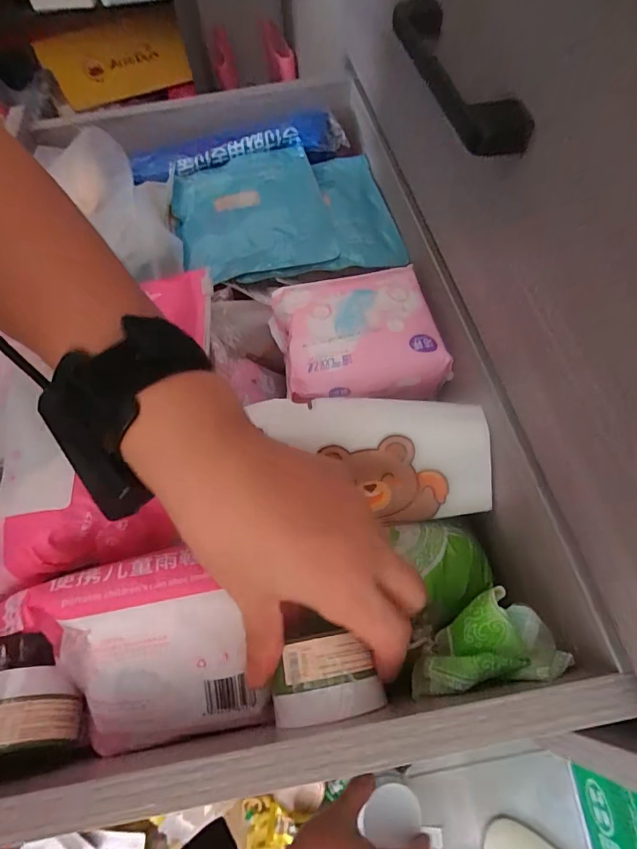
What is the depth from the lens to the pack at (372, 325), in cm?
29.7
